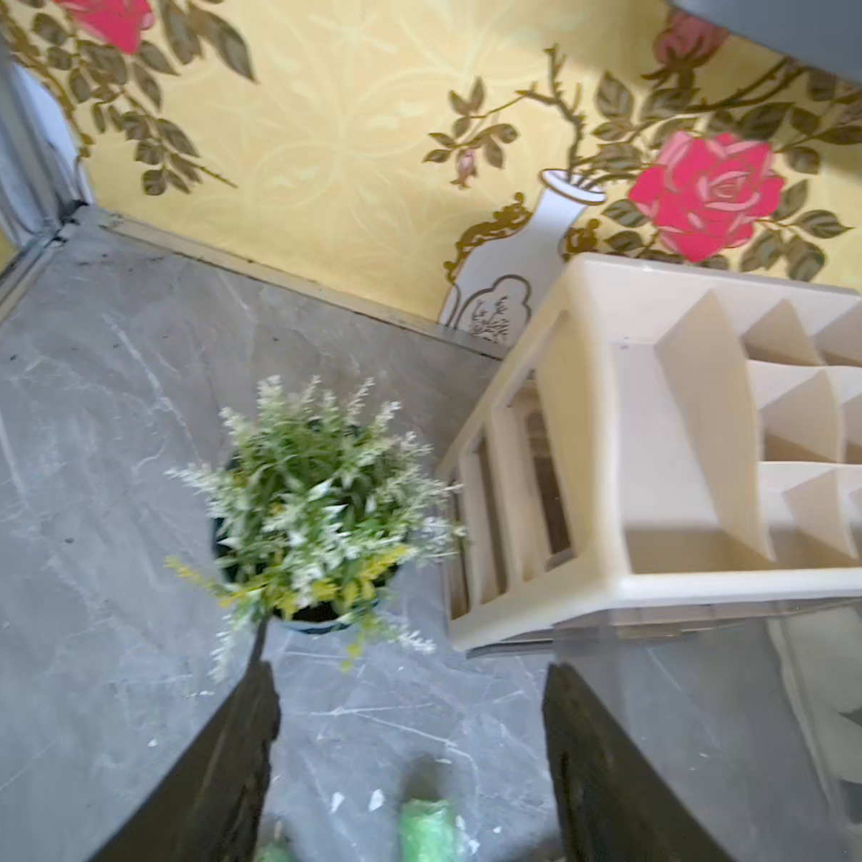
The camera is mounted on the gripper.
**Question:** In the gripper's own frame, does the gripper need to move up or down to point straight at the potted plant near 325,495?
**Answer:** Go down.

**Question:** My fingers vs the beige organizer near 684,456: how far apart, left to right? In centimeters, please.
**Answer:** Best guess: 16.0cm to the right.

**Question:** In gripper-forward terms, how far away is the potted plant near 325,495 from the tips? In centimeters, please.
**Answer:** Close to 16.2cm.

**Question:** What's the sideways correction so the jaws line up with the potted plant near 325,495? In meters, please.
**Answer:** Probably 0.044m to the left.

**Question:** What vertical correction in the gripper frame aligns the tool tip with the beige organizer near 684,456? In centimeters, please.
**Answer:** You'd move 5.4cm down.

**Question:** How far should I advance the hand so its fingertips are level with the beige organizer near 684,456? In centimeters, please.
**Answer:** Looks like 17.4cm.

